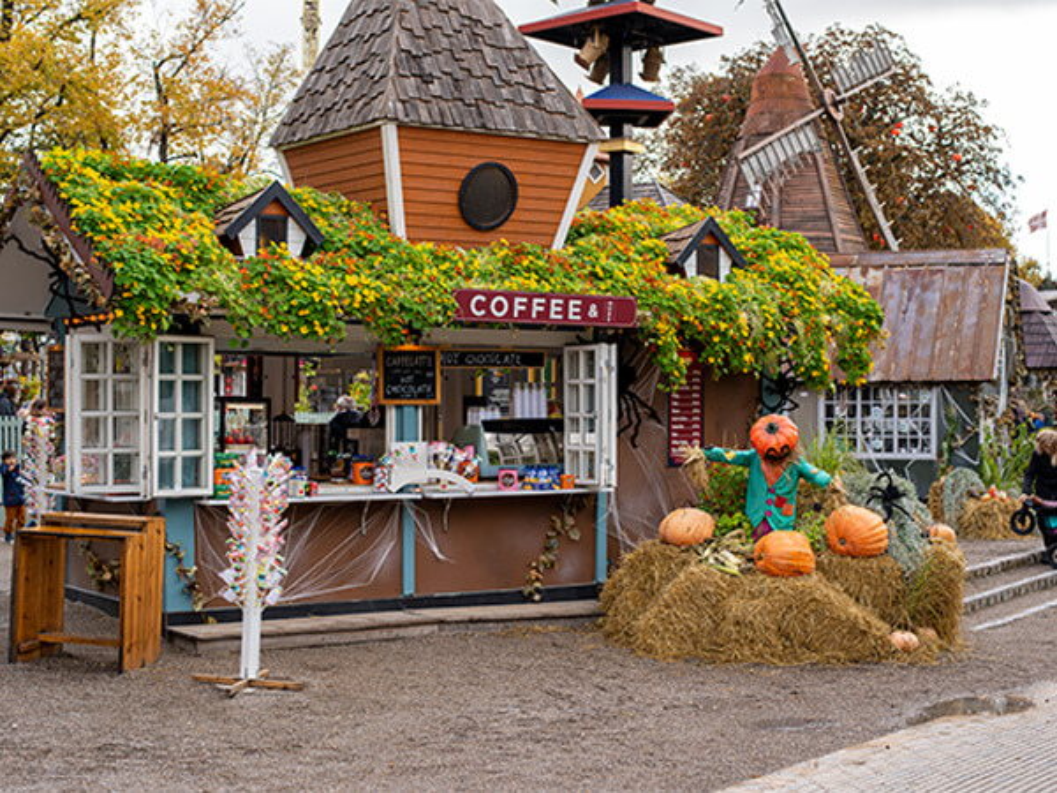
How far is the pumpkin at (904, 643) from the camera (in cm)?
935.9
